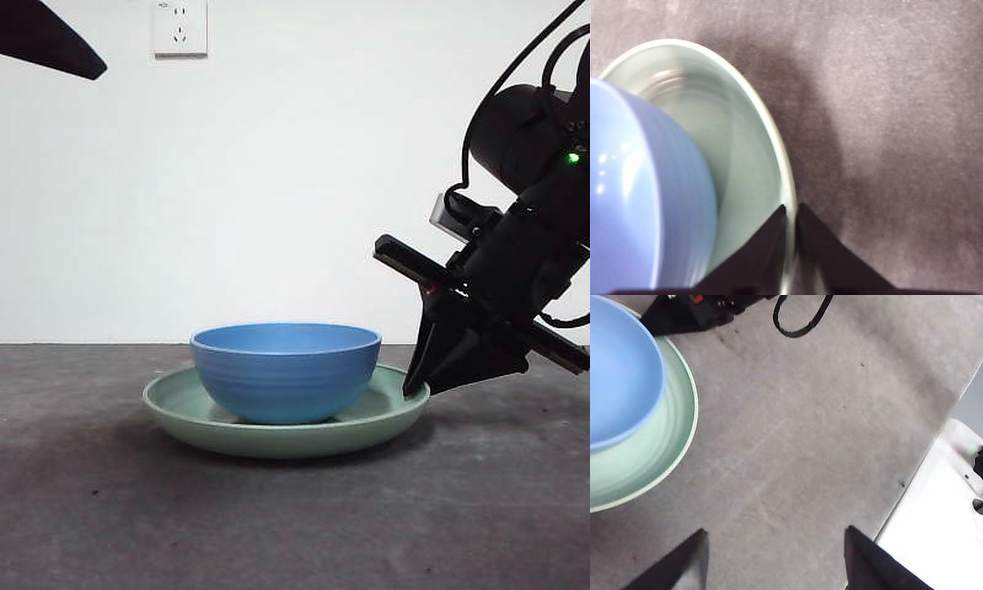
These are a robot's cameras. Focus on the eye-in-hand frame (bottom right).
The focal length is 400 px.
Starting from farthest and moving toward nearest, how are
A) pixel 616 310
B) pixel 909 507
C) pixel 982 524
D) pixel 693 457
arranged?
pixel 982 524, pixel 909 507, pixel 693 457, pixel 616 310

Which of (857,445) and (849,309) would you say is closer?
(857,445)

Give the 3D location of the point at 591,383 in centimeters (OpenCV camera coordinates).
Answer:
(-15.4, -4.6, 31.3)

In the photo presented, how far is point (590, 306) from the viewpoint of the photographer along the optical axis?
0.303 meters

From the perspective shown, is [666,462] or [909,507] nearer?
[666,462]

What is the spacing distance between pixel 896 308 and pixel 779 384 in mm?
276

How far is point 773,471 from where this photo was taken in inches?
14.90

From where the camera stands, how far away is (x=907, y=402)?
0.508m

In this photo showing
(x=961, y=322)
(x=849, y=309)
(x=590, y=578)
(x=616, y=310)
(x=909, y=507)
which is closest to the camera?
(x=590, y=578)

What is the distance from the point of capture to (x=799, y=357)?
46.5 centimetres

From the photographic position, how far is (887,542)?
1.295 feet

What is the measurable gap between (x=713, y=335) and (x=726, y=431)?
114 millimetres

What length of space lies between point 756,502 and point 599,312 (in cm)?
20.0

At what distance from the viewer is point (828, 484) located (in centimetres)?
39.8

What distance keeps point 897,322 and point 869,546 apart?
536 millimetres

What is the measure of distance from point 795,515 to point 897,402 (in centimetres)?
22.0

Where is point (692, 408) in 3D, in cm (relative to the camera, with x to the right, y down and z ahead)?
(-7.9, -2.9, 33.3)

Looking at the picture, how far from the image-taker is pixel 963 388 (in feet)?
1.882

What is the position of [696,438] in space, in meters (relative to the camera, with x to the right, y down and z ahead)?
(-0.081, -0.003, 0.361)

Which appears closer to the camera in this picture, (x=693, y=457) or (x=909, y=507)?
(x=693, y=457)

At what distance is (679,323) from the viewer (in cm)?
34.7

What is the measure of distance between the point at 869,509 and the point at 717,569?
169 mm

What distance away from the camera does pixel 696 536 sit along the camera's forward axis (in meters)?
0.114
